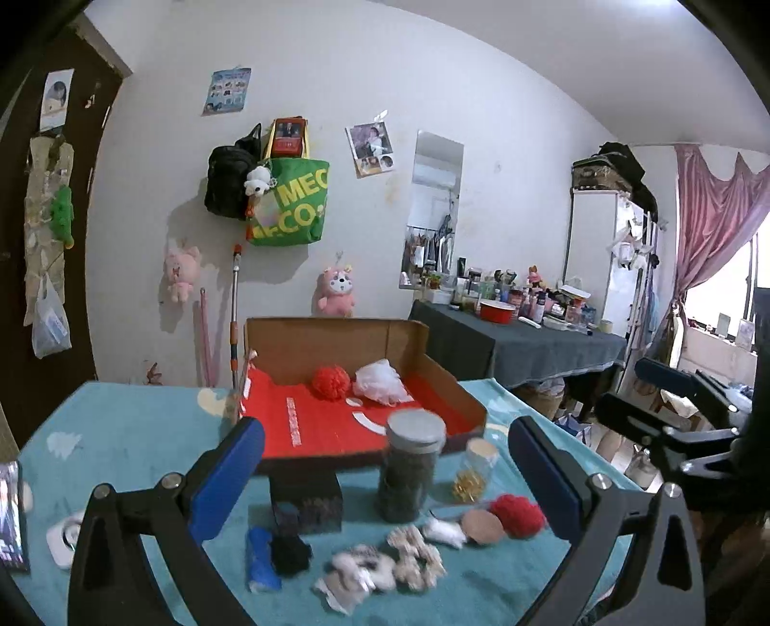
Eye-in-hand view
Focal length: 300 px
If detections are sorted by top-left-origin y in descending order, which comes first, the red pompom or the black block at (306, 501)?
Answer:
The black block
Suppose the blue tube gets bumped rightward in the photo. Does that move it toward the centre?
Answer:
Yes
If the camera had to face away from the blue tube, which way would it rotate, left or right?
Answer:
Right
